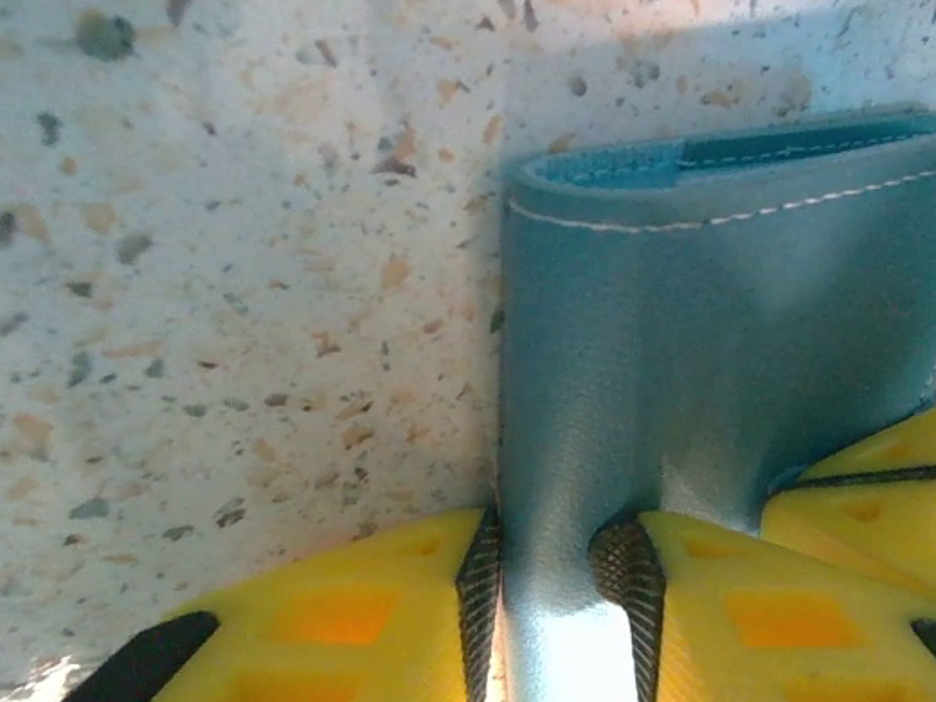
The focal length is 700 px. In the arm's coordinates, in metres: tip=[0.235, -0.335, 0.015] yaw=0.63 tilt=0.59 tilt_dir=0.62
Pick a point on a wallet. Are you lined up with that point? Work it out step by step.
Wallet: at (751, 305)
Going straight down, the gripper lands at: (562, 542)
Offset right in the image ≈ 0.020 m
Offset up in the image ≈ 0.034 m
Image right, in the arm's axes = (cos(yaw), sin(yaw)) = (cos(0.63), sin(0.63)) = (0.808, 0.589)
Image up, in the arm's axes = (-sin(yaw), cos(yaw)) = (-0.589, 0.808)
Move = offset right · image right + offset up · image up = 0.020 · (0.808, 0.589) + 0.034 · (-0.589, 0.808) = (-0.004, 0.039) m
New position = tip + move = (0.235, -0.335) + (-0.004, 0.039) = (0.231, -0.296) m
Distance to move = √((-0.004)² + 0.039²) = 0.039 m
Lined up (within 0.02 m)? 0.039 ≥ 0.02, so no
